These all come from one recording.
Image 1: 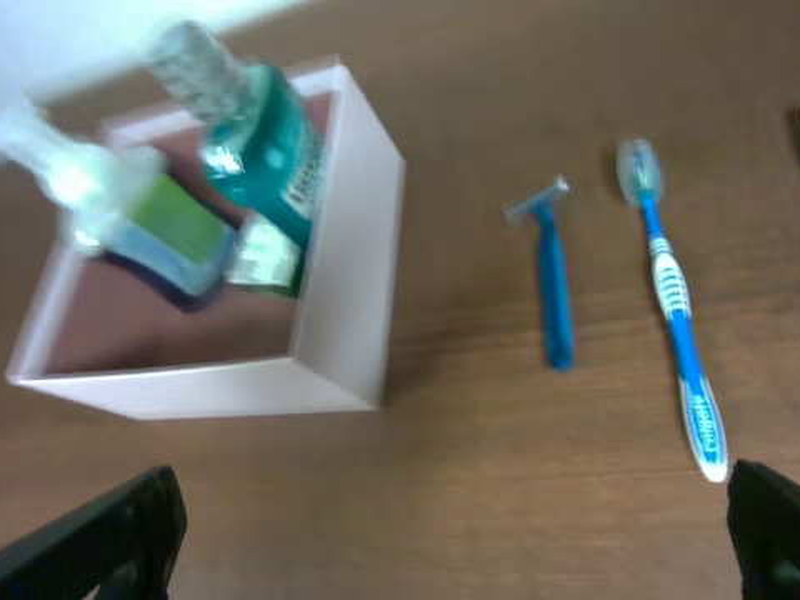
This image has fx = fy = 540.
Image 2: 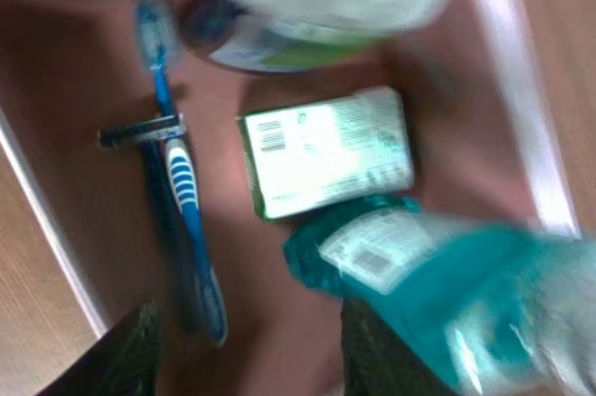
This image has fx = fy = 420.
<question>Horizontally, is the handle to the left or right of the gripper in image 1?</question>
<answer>right</answer>
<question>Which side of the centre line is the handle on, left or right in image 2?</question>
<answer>left</answer>
